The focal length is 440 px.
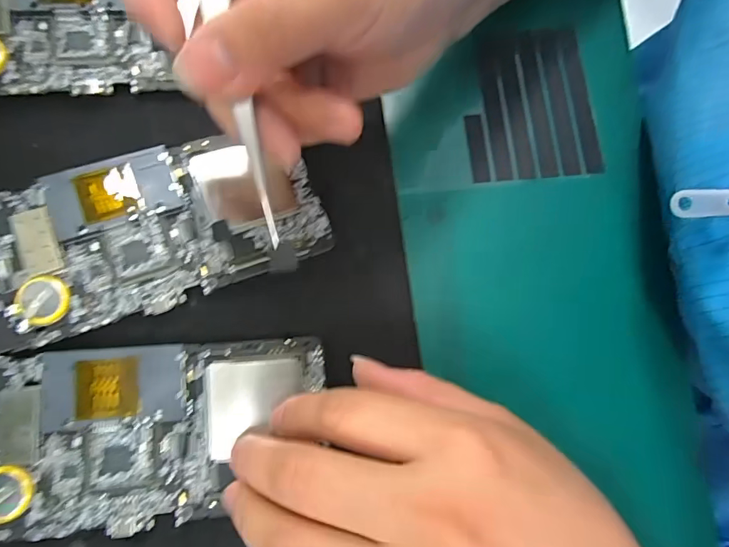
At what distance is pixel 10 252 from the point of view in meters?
0.184

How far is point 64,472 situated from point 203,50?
0.167 m

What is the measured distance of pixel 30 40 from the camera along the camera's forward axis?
215 mm

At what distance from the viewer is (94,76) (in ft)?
0.713

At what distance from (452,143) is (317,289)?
113mm

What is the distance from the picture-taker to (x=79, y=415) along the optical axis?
0.168 m

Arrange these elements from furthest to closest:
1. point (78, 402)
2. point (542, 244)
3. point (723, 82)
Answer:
point (542, 244) → point (723, 82) → point (78, 402)

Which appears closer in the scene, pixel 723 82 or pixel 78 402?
pixel 78 402

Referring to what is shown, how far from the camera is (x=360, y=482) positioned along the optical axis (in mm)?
121

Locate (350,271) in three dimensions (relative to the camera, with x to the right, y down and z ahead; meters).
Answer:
(-0.007, 0.001, 0.220)

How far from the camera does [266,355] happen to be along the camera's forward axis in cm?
19.4

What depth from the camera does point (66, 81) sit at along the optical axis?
0.701 feet

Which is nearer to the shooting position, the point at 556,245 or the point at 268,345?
the point at 268,345

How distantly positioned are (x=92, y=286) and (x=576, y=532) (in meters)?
0.204

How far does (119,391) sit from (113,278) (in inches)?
1.99

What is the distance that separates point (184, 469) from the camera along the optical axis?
0.571 feet

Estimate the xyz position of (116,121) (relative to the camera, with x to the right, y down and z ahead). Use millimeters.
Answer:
(-127, -76, 224)

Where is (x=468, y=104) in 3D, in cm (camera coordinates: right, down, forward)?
(5.7, -9.2, 26.8)

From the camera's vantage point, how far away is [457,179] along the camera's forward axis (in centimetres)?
25.3

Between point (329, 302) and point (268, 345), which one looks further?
point (329, 302)

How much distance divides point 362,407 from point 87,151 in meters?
0.196

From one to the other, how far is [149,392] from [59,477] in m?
0.048

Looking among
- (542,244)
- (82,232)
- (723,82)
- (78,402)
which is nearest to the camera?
(78,402)
